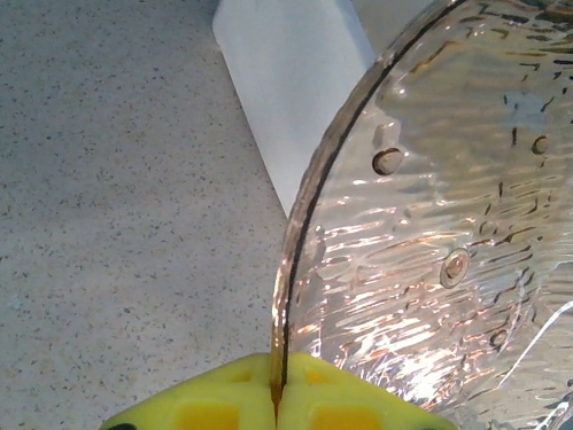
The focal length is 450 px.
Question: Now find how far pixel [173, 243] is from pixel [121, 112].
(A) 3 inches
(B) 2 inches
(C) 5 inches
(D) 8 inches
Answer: (C)

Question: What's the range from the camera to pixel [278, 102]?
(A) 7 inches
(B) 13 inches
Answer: (B)

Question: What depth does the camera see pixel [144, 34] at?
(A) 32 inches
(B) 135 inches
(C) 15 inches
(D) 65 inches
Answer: (C)

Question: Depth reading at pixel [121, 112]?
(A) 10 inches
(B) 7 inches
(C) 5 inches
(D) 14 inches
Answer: (D)

